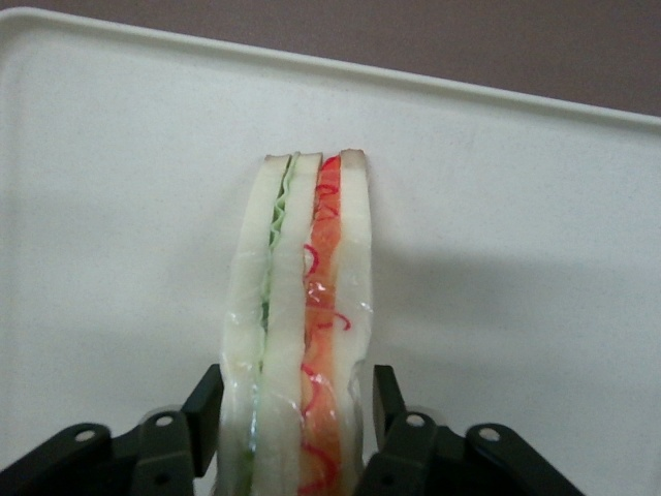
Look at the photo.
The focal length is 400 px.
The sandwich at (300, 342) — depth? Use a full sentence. Along the camera's viewing axis, the sandwich at (300, 342) is 0.131 m out.
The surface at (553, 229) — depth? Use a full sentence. Along the camera's viewing axis, the surface at (553, 229) is 0.189 m out.
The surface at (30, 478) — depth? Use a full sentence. Along the camera's viewing axis, the surface at (30, 478) is 0.092 m out.
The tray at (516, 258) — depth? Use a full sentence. Along the camera's viewing axis, the tray at (516, 258) is 0.192 m out.
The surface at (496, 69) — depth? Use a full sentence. Along the camera's viewing axis, the surface at (496, 69) is 0.179 m out.
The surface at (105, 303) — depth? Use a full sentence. Along the camera's viewing axis, the surface at (105, 303) is 0.206 m out.
